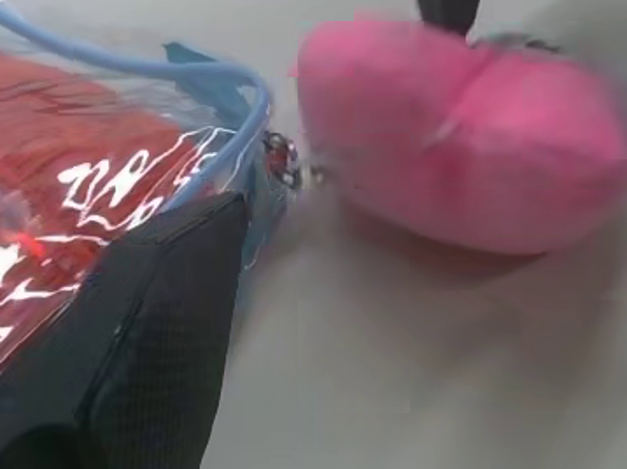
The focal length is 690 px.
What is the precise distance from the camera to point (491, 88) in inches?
6.55

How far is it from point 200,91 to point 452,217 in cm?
9.8

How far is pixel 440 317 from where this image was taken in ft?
0.593

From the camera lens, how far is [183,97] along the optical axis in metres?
0.229

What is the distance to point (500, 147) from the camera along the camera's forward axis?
0.157m

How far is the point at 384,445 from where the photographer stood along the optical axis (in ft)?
0.518

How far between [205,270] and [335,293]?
0.108m

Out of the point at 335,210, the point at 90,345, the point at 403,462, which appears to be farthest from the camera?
the point at 335,210

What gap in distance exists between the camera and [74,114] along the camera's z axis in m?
0.209

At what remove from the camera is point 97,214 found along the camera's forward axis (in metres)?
0.178

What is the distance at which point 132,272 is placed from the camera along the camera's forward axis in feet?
0.242

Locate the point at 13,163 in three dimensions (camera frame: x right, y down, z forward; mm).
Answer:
(-78, -19, 192)

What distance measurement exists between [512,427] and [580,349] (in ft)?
0.097

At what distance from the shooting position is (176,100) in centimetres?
22.8

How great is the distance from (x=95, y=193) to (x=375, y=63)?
78 millimetres

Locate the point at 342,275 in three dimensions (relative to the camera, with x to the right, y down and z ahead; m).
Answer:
(0.008, 0.011, 0.193)

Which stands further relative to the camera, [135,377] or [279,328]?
[279,328]

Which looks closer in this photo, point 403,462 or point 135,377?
point 135,377

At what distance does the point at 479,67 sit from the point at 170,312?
0.122 m

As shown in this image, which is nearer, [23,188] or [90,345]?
[90,345]

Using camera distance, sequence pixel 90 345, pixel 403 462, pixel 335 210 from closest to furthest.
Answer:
pixel 90 345 < pixel 403 462 < pixel 335 210

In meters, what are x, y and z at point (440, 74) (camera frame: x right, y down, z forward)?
(0.030, -0.039, 0.162)

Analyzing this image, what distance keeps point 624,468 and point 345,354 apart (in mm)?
69
